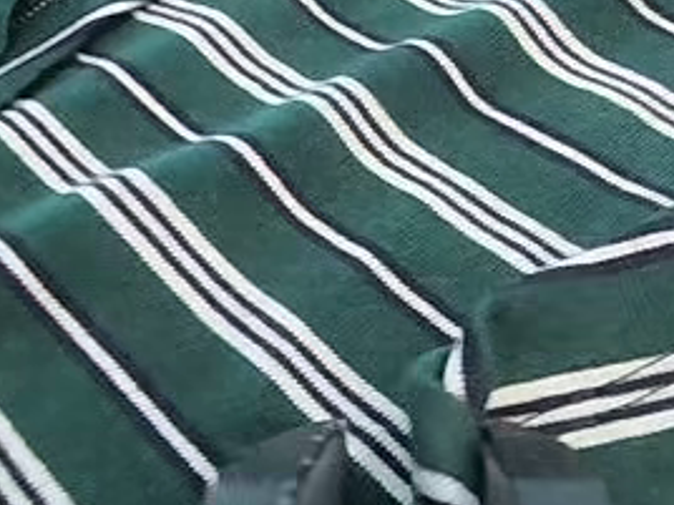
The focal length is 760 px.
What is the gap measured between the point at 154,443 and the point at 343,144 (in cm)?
6.7

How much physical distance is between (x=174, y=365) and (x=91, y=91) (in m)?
0.081

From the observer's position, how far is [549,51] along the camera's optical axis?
16.5 centimetres

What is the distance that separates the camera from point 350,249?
13.6 centimetres

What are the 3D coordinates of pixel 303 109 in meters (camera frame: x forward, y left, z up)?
(0.156, 0.006, 0.026)

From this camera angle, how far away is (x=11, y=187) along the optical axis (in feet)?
0.515

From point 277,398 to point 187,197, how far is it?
4.4 centimetres

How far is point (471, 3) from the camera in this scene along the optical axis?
0.618 ft

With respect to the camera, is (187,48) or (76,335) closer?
(76,335)

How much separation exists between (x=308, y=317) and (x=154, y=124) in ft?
0.208

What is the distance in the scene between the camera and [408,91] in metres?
0.159

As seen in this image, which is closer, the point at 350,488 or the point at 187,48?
the point at 350,488

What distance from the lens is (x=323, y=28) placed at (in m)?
0.186

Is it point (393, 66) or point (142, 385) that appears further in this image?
point (393, 66)

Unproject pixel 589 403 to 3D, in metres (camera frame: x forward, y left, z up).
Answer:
(0.102, -0.035, -0.020)

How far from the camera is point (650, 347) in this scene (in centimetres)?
10.5

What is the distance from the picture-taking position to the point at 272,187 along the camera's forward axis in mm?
144

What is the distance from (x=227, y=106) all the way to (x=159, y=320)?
2.24 inches

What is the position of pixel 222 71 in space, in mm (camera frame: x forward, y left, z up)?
(178, 24, 37)

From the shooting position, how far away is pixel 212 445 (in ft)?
0.365

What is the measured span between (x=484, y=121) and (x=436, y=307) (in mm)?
46
